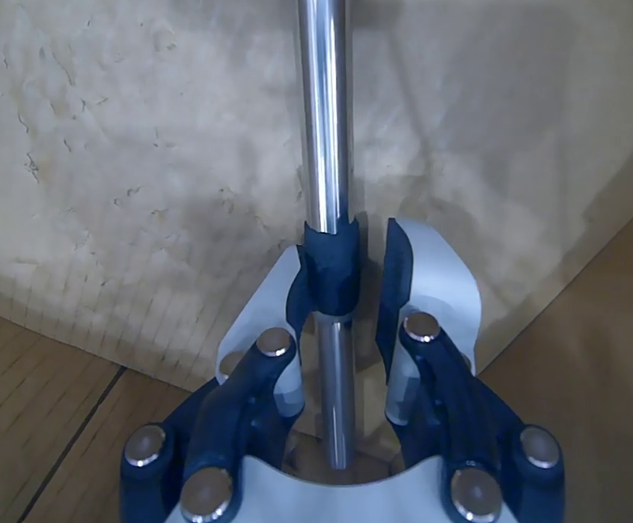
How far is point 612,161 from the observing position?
0.173 m

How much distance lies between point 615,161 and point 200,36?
221mm

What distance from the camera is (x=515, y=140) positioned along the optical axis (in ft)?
0.564

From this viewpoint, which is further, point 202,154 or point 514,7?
point 202,154

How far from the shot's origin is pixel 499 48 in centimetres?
15.3

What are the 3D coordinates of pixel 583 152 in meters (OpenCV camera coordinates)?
(0.140, -0.055, 0.172)

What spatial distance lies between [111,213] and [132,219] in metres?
0.011

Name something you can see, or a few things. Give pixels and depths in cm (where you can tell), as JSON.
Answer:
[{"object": "box floor", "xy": [78, 99], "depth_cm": 18.2}, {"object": "shiny metal rod", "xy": [322, 61]}]

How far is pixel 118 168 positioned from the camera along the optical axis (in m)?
0.198

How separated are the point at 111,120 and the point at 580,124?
23.9 centimetres

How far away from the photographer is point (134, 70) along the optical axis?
174 mm

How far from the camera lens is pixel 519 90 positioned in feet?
0.528

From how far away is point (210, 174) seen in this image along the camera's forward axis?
0.642 feet

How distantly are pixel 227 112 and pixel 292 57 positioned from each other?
42mm

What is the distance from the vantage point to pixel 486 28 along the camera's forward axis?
15.0cm

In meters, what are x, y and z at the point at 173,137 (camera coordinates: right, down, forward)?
(-0.074, -0.061, 0.188)
